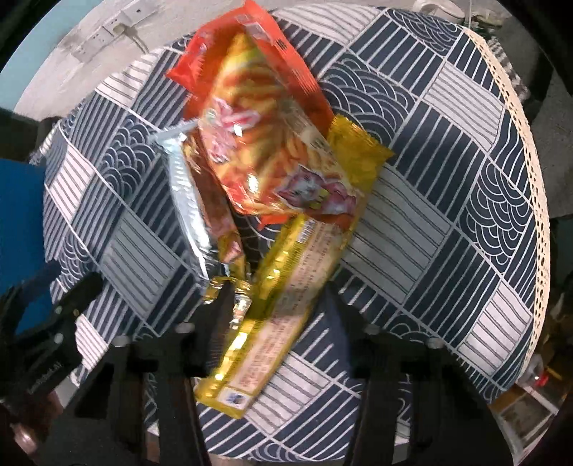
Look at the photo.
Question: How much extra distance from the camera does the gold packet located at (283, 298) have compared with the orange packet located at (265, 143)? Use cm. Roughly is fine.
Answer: 3 cm

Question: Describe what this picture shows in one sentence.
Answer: A few shiny wrapped packets lie together on a cloth with dark and white geometric patterns, with black gripper fingers reaching in from the bottom.

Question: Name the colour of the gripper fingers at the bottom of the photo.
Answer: Black

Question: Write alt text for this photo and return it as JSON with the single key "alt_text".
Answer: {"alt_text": "Several shiny snack-style packets lying on a dark and white patterned cloth, with black gripper fingers in the foreground."}

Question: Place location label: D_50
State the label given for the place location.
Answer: The place location label is D_50.

